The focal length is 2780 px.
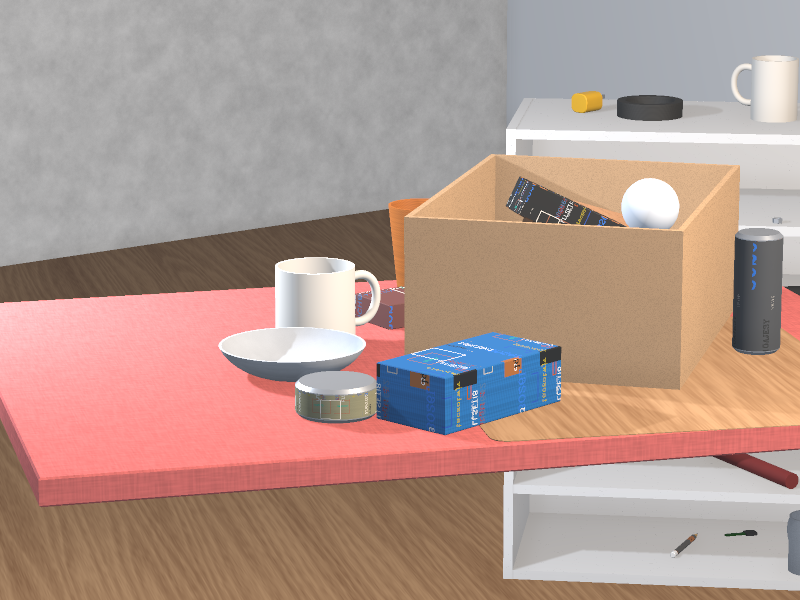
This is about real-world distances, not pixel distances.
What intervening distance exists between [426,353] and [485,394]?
0.283 feet

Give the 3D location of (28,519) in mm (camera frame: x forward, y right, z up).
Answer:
(4552, -609, -360)

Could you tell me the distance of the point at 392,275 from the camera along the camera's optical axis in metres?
6.35

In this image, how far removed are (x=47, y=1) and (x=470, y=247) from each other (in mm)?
3630

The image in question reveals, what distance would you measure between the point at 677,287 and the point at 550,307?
0.14 m

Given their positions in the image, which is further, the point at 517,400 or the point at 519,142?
the point at 519,142

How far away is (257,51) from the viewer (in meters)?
6.79

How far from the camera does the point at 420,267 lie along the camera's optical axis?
2.96 meters

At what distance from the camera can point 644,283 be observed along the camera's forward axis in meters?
2.90

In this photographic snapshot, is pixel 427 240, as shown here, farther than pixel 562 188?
No

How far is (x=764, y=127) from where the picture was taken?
4.11 metres

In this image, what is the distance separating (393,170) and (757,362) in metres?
4.12

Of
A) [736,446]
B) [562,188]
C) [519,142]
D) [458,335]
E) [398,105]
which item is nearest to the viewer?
[736,446]

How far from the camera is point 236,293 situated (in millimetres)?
3370

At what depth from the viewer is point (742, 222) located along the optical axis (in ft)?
13.47

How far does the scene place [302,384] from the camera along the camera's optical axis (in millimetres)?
2808

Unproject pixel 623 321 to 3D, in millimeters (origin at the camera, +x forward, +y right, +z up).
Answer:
(2918, 235, -23)

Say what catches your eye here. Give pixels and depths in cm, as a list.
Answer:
- box (468,383): 276.0 cm
- can (757,291): 304.3 cm
